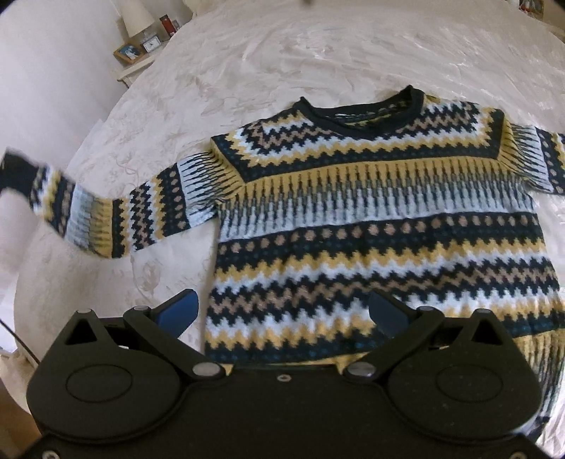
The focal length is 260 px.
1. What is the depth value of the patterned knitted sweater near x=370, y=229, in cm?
Approximately 24.1 cm.
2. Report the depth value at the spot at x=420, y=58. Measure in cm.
I'd estimate 32.3 cm.
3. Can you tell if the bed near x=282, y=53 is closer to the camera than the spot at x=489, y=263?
No
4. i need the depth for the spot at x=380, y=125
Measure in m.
About 0.291 m from the camera.
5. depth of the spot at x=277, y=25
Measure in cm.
It's roughly 52.4 cm from the lens.
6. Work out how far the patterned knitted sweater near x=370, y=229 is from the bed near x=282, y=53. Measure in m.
I'd say 0.423 m.
